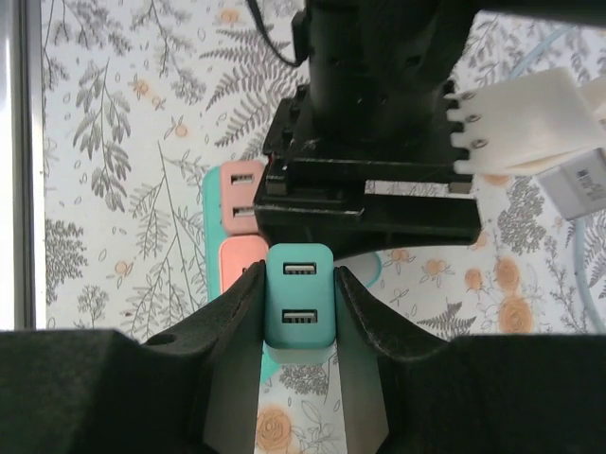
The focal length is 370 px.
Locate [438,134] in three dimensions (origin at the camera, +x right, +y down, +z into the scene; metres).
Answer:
(0.059, -0.040, 0.163)

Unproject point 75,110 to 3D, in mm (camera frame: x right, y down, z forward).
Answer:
(-160, -80, 256)

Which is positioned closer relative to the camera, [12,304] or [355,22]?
[355,22]

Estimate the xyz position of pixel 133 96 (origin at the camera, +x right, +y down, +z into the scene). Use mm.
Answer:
(-125, -95, 270)

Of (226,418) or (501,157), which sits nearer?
(226,418)

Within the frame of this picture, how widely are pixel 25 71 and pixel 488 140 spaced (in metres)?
0.293

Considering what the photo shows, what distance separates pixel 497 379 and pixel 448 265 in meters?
0.317

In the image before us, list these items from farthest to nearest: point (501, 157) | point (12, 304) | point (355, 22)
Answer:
point (12, 304)
point (501, 157)
point (355, 22)

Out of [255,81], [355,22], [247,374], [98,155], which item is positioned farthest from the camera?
[255,81]

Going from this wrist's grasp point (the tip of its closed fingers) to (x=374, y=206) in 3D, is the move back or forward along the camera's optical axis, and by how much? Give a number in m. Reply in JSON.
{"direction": "forward", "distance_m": 0.021}

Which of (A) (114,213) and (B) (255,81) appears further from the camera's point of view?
(B) (255,81)

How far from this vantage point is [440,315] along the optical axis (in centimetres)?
31.8

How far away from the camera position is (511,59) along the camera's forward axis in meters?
0.396

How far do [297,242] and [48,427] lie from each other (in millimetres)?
170

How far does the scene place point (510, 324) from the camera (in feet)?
1.112

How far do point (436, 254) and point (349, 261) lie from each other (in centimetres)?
11.7

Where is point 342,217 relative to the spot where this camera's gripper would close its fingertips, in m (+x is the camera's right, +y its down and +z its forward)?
(0.018, -0.023, 0.014)

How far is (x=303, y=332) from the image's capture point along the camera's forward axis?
0.420 ft

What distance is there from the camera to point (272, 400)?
0.265 meters

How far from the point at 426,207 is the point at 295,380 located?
0.172 m

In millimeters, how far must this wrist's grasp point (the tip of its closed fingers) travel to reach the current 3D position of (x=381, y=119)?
70

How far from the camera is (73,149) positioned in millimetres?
252

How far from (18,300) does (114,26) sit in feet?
0.667

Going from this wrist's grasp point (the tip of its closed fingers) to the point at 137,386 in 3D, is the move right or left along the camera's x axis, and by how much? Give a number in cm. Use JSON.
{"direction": "left", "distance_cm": 1.6}

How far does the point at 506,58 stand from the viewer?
393 mm

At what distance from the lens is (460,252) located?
0.335 meters

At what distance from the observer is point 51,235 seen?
24.0cm
